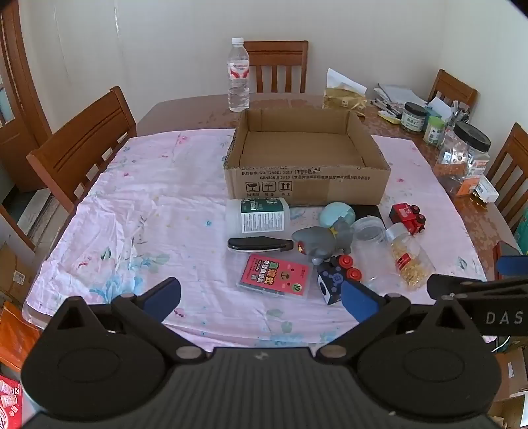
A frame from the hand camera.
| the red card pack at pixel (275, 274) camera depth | 30 cm |
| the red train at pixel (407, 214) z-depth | 34 cm |
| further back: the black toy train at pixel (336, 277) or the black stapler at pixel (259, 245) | the black stapler |
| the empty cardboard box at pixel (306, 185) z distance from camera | 35 cm |
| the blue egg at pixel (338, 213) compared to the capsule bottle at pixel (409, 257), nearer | the capsule bottle |
